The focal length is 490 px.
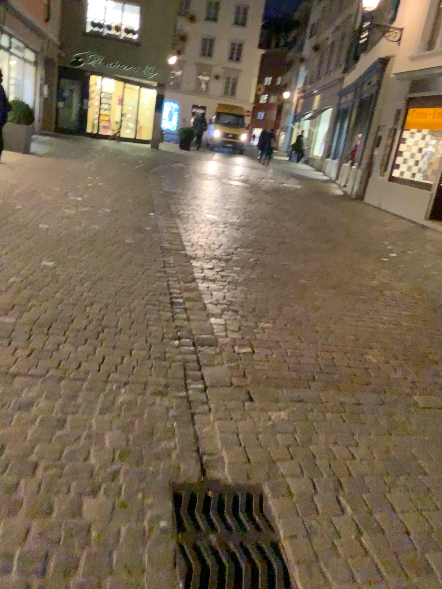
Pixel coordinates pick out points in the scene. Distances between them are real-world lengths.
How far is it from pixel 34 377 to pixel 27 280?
138 cm

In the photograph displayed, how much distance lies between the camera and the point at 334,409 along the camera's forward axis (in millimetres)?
2617

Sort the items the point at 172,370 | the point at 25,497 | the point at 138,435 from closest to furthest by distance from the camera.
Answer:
the point at 25,497
the point at 138,435
the point at 172,370

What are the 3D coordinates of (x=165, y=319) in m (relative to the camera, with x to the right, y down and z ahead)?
(-0.38, 0.22, 3.44)

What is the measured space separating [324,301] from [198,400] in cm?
219

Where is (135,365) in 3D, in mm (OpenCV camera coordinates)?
(-474, 438, 2740)

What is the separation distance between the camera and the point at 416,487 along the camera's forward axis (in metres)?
2.09

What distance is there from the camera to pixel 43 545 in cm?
152

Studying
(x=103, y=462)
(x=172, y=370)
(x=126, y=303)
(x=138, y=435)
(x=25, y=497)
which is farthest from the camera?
(x=126, y=303)

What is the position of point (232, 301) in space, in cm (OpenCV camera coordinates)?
(10, 11, 402)

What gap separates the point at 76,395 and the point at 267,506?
104cm

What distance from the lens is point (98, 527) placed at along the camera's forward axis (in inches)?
64.5

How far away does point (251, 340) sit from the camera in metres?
3.34

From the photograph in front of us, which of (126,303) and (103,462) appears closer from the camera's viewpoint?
(103,462)

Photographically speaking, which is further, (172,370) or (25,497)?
(172,370)

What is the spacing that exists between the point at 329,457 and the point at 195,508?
697mm

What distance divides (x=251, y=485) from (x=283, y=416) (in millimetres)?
556

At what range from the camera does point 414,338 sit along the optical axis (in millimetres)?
3838

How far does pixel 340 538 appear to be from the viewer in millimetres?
1760

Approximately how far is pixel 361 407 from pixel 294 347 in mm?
742

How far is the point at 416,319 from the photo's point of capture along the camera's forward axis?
425 cm

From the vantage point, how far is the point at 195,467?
2.03 meters

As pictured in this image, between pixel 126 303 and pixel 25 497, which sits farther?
pixel 126 303
